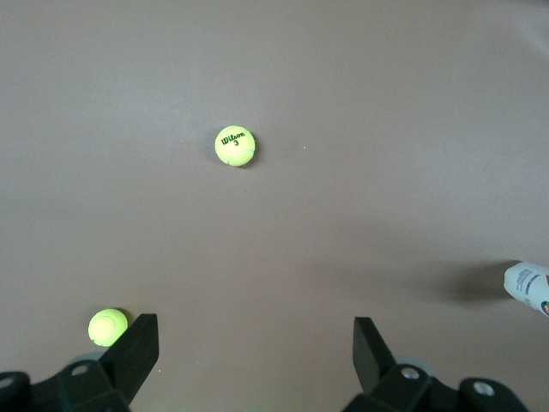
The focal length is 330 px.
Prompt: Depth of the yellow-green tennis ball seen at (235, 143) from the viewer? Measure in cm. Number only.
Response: 55.3

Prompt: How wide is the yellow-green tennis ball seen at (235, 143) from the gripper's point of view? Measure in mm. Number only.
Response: 67

